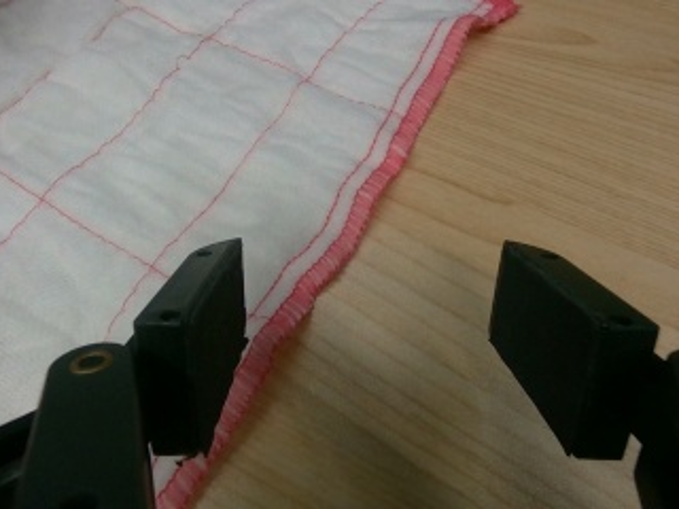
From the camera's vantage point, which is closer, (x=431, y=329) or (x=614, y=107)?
(x=431, y=329)

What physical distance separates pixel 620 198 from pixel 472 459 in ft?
0.311

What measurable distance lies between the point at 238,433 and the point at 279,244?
0.176 ft

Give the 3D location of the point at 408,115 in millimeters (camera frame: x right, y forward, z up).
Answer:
(24, 163, 49)

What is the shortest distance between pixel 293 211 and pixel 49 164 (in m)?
0.088

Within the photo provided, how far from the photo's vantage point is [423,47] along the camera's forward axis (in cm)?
17.4

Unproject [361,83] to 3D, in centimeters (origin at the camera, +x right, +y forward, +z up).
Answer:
(0.8, 16.7, 6.2)

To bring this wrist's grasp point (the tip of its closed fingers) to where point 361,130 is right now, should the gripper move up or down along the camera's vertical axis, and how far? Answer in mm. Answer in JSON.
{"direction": "up", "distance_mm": 49}

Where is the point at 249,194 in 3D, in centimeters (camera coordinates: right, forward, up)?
(-2.9, 14.8, 1.9)

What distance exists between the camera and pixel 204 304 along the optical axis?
0.074 meters

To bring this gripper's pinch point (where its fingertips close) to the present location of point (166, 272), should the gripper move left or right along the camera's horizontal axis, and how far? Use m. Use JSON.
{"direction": "left", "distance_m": 0.055}

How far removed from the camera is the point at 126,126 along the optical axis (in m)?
0.164

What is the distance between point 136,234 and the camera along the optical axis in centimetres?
14.0

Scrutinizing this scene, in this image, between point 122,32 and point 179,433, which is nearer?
point 179,433

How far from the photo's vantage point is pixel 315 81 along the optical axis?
6.52 inches

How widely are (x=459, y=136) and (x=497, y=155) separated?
15mm

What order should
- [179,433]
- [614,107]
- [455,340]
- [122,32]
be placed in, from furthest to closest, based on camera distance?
[122,32] → [614,107] → [455,340] → [179,433]

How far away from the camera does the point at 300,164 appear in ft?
0.500

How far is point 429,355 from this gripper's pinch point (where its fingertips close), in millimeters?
28

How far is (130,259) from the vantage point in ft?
0.444

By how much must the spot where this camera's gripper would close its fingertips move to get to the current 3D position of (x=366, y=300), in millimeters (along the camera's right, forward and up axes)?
(2, 16, -6)

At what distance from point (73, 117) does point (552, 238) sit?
0.560ft

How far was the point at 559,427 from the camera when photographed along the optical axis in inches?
2.93

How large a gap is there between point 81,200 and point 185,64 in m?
0.069

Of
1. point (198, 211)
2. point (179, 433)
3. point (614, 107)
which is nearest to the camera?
point (179, 433)

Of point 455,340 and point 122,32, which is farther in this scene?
point 122,32

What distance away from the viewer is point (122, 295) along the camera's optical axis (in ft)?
0.421
